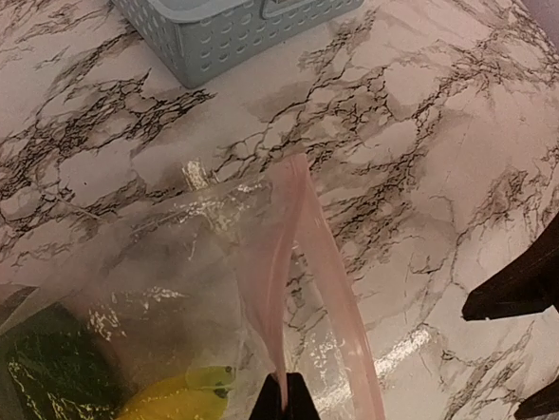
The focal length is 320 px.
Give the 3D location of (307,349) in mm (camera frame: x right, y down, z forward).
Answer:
(18, 89, 191)

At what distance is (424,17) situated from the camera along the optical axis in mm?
284

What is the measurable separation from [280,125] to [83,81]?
16.3cm

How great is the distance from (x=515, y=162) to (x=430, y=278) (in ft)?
0.541

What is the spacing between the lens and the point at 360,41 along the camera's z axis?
25.6cm

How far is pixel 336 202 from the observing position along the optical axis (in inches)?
8.53

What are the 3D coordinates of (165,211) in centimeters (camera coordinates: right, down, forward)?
(-7.3, 0.1, 19.7)

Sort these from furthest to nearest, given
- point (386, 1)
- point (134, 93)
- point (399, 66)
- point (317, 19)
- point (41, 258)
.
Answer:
1. point (386, 1)
2. point (399, 66)
3. point (317, 19)
4. point (134, 93)
5. point (41, 258)

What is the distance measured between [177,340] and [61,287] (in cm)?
8.7

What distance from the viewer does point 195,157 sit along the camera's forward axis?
0.209m

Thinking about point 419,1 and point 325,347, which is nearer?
point 325,347

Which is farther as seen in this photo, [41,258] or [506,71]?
[506,71]

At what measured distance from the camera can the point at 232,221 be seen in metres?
0.203

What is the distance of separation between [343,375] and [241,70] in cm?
23.1

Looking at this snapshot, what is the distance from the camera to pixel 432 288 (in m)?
0.214

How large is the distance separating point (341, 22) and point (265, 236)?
0.209m

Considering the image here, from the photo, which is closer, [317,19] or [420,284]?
[420,284]

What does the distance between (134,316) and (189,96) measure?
0.156 metres

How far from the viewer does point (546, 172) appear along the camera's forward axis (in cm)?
26.7

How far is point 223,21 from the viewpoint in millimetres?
165

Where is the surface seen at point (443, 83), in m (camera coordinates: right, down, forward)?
(0.156, -0.122, 0.263)

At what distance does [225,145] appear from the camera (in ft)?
0.701

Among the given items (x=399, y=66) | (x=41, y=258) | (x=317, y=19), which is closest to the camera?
(x=41, y=258)
